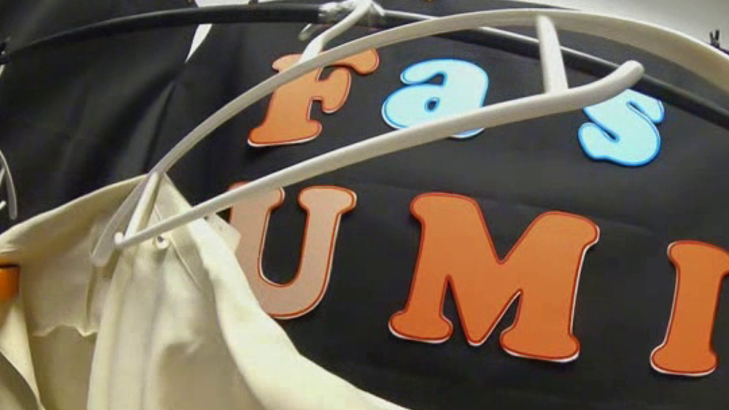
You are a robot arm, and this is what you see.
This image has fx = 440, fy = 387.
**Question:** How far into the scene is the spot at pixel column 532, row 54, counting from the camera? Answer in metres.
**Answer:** It's 0.314 metres away.

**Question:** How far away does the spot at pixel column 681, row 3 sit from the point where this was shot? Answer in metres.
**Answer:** Estimated at 1.097 metres.

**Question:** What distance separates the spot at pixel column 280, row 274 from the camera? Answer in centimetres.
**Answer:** 95.4 centimetres or so.

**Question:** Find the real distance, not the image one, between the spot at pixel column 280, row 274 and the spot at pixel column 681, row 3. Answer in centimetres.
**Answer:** Looks like 164.9 centimetres.

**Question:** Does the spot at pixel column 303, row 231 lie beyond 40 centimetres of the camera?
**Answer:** yes

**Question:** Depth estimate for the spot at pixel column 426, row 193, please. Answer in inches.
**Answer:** The depth is 36.7 inches.

